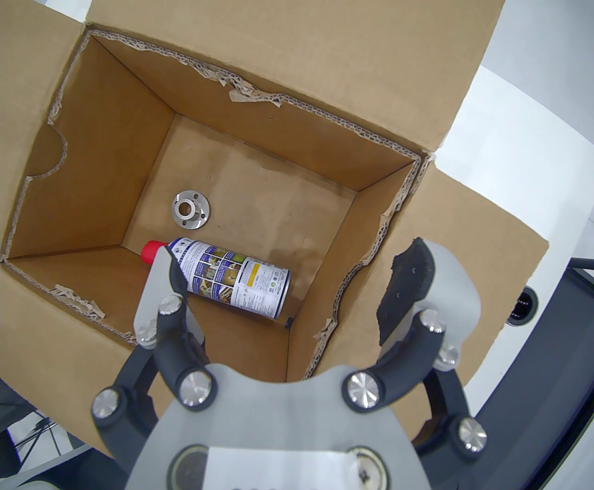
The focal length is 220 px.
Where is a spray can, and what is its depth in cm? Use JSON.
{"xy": [234, 278], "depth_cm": 25.8}
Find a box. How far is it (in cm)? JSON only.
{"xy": [298, 60], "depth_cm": 14.7}
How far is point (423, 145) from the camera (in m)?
0.148
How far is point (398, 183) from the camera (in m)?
0.166
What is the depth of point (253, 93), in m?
0.166
